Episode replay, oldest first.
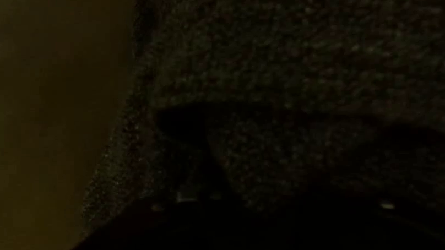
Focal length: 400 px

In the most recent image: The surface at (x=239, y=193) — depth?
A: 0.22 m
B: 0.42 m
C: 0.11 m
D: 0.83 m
C
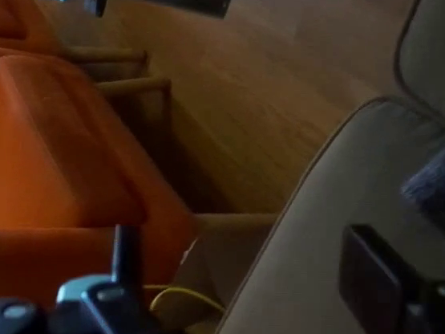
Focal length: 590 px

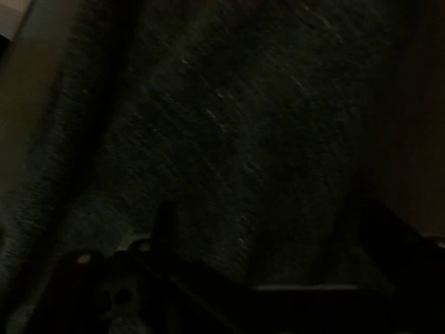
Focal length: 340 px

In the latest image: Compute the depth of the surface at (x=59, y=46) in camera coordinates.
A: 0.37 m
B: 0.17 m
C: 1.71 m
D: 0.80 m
A
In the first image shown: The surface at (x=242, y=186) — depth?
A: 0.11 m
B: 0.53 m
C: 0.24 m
A
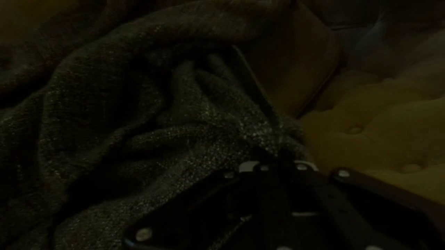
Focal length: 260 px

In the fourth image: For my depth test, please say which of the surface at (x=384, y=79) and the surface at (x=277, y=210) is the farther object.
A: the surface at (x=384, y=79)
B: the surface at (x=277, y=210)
A
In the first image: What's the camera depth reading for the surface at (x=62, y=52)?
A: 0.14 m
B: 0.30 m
B
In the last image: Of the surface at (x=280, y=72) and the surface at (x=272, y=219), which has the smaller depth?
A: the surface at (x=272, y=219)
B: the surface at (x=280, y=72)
A
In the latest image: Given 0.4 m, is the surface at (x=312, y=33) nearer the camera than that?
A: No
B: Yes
A
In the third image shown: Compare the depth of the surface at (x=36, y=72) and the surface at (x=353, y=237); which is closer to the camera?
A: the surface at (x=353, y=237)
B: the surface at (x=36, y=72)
A
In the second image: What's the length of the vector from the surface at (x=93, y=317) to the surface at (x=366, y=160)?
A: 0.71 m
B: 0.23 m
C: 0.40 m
C
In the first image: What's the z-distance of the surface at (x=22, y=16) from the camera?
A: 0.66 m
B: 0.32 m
B
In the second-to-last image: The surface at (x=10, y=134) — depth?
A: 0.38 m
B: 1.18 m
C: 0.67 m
A
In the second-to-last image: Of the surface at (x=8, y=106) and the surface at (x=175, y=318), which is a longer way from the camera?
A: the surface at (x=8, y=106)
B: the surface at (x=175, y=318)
A
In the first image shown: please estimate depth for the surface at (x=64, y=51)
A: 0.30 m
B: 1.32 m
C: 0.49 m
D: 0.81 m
A
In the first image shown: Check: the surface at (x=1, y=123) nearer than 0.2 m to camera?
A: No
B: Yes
A
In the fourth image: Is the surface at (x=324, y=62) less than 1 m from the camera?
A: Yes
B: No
A
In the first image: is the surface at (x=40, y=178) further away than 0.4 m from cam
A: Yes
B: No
B
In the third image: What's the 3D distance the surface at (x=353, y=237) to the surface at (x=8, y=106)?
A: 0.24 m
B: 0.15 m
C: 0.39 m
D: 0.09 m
C
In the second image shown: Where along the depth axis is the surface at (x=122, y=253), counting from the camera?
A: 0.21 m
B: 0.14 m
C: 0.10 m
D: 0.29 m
B
